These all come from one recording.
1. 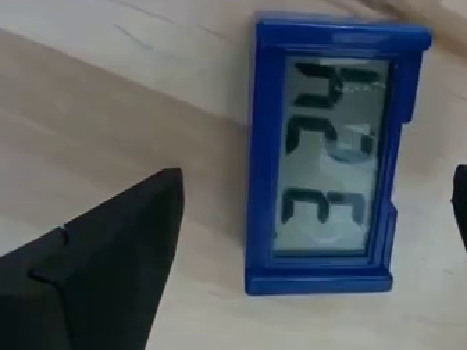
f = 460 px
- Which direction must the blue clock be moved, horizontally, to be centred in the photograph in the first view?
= left
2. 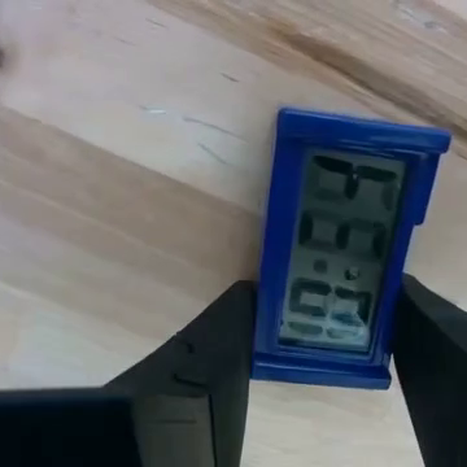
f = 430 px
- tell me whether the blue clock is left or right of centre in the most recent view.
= right
